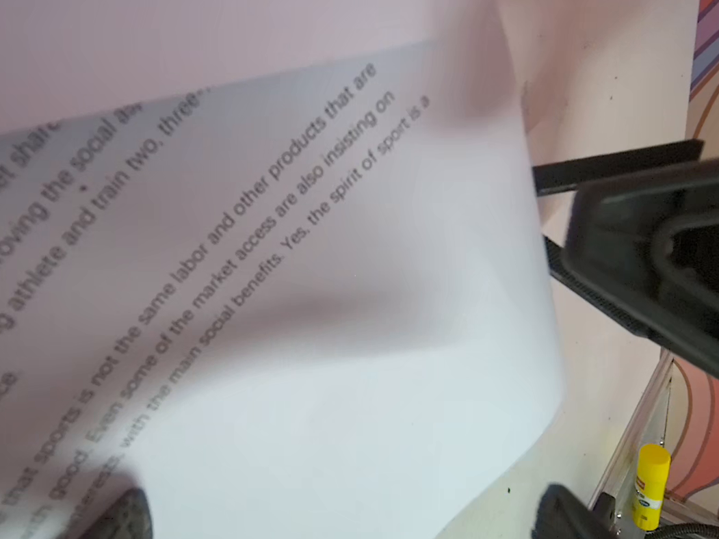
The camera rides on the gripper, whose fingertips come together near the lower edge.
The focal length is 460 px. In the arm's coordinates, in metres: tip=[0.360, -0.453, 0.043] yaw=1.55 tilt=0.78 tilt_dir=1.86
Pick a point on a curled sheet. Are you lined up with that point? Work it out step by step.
Curled sheet: at (318, 422)
Spot straight below the gripper: (260, 457)
Error right in the picture ≈ 0.016 m
Error up in the picture ≈ 0.003 m
Picture right, in the arm's axes = (cos(yaw), sin(yaw)) = (cos(1.55), sin(1.55)) = (0.021, 1.000)
Picture up, in the arm's axes = (-sin(yaw), cos(yaw)) = (-1.000, 0.021)
Move = error right × picture right + error up × picture up = 0.016 × (0.021, 1.000) + 0.003 × (-1.000, 0.021) = (-0.003, 0.016) m
New position = tip + move = (0.360, -0.453) + (-0.003, 0.016) = (0.357, -0.437) m
Distance to move = √((-0.003)² + 0.016²) = 0.016 m
Lined up (within 0.02 m)? 0.016 < 0.02, so yes
